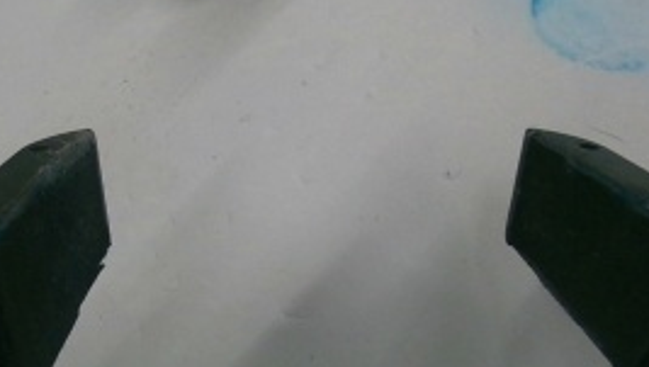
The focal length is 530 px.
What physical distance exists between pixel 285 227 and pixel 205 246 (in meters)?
0.022

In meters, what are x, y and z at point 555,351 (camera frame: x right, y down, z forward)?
(0.045, 0.033, 0.107)

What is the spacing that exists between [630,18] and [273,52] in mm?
99

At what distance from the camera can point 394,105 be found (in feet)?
0.481

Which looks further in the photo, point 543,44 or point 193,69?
point 193,69

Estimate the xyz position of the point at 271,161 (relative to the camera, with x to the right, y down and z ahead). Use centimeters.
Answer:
(-1.5, -0.6, 14.7)

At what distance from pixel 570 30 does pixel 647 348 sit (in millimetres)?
97

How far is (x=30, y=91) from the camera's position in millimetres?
189

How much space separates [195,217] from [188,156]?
2.1cm

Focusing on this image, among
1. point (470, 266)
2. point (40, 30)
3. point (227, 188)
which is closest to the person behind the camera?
point (470, 266)

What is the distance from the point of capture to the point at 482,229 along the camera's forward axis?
0.404 feet

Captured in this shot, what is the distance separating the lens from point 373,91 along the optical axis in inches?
5.95

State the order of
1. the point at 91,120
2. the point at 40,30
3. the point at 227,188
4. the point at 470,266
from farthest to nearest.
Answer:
1. the point at 40,30
2. the point at 91,120
3. the point at 227,188
4. the point at 470,266

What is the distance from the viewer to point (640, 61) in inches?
5.36

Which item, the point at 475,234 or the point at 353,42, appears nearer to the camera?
the point at 475,234

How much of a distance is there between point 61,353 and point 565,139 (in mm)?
126

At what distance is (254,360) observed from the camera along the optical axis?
0.119m

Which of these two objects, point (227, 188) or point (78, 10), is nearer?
point (227, 188)

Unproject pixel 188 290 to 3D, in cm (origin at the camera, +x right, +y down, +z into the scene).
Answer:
(-3.5, 2.7, 13.1)

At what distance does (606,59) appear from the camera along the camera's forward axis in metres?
0.139

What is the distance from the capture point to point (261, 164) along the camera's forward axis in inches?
5.78

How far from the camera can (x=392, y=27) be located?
162 mm

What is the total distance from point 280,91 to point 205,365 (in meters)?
0.082
